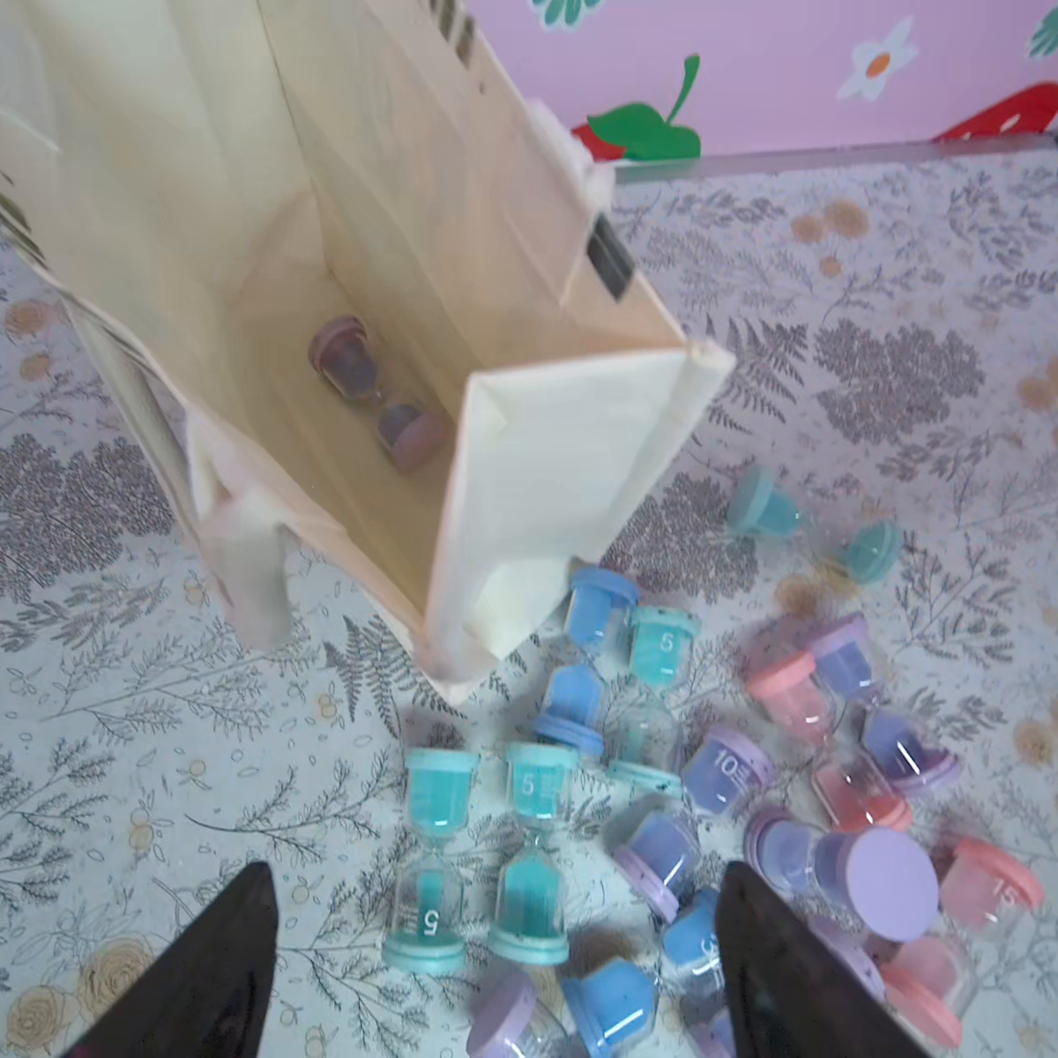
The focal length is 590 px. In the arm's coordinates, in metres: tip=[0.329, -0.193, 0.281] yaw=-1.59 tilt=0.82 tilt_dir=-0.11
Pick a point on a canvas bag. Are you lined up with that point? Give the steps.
Canvas bag: pixel (245, 170)
Where the gripper would land if lowered straight down: (462, 805)
Offset right in the image ≈ -0.123 m
Offset up in the image ≈ 0.294 m
Image right, in the arm's axes = (cos(yaw), sin(yaw)) = (cos(-1.59), sin(-1.59)) = (-0.019, -1.000)
Image up, in the arm's axes = (-sin(yaw), cos(yaw)) = (1.000, -0.019)
Move = offset right · image right + offset up · image up = -0.123 · (-0.019, -1.000) + 0.294 · (1.000, -0.019) = (0.296, 0.117) m
New position = tip + move = (0.329, -0.193) + (0.296, 0.117) = (0.625, -0.076) m
Distance to move = √(0.296² + 0.117²) = 0.318 m
Lined up (within 0.02 m)? 0.318 ≥ 0.02, so no
